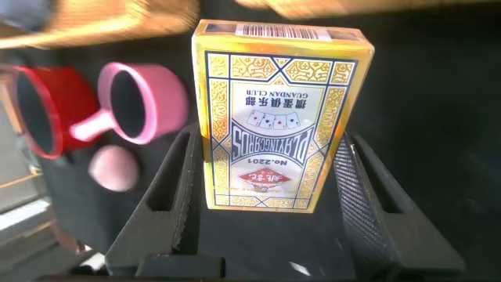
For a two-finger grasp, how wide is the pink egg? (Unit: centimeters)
7.2 centimetres
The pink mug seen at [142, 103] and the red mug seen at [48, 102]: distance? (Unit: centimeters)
14.1 centimetres
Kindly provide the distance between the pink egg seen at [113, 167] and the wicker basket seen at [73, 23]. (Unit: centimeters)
22.4 centimetres
